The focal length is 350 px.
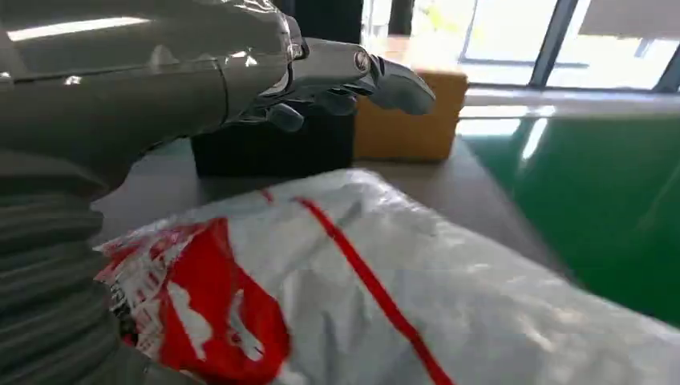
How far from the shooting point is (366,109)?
38.6 centimetres

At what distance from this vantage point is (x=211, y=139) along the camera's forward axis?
0.31 metres

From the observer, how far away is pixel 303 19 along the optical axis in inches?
9.87
